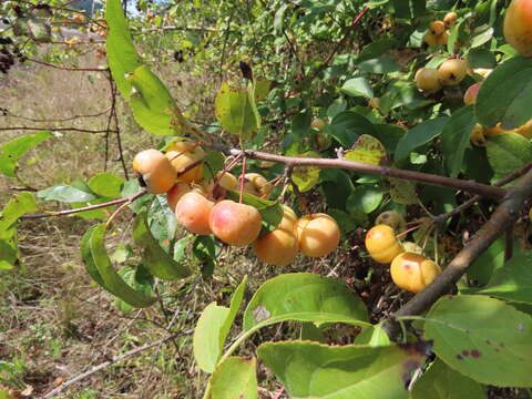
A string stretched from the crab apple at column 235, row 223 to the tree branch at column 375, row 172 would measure 8.3 centimetres.
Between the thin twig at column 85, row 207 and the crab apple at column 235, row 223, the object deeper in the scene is the thin twig.
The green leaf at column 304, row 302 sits 20.3 centimetres from the camera.
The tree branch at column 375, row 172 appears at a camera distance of 24.9 centimetres.
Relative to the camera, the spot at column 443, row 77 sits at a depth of 32.6 centimetres.
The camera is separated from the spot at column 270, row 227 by 25.6 centimetres.
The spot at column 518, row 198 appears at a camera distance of 23.2 centimetres.
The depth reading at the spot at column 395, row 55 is 39.8 centimetres.
